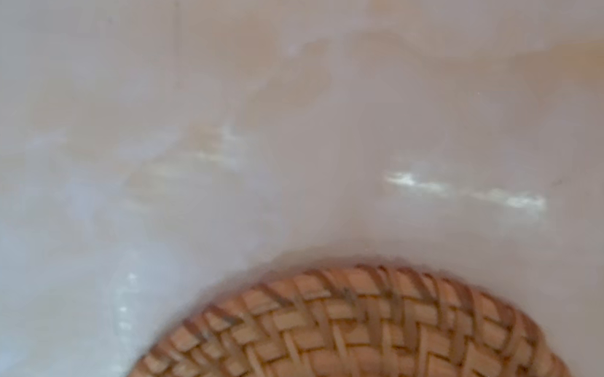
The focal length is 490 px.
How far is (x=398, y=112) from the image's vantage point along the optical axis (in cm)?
8.4

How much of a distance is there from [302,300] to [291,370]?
0.012 meters

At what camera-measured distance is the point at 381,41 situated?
0.082 metres

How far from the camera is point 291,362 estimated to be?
0.086 metres

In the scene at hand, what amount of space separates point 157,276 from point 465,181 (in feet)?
0.191

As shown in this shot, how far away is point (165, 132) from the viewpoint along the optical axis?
8.7 cm

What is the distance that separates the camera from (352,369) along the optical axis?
85 mm

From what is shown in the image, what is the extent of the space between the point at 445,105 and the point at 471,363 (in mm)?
42

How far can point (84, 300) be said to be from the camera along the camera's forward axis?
0.303 ft

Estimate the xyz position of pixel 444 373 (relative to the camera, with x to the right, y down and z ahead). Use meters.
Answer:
(0.025, 0.031, 0.083)

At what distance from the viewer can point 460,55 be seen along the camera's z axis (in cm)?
8.2

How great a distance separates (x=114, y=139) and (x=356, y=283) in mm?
49

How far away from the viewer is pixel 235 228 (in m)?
0.088

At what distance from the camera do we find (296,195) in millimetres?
87

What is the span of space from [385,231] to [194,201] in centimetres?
3.5

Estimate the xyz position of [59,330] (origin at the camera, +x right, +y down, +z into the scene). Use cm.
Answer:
(-4.7, 2.6, 9.3)

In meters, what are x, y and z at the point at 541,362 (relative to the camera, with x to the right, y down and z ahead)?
(0.043, 0.030, 0.085)
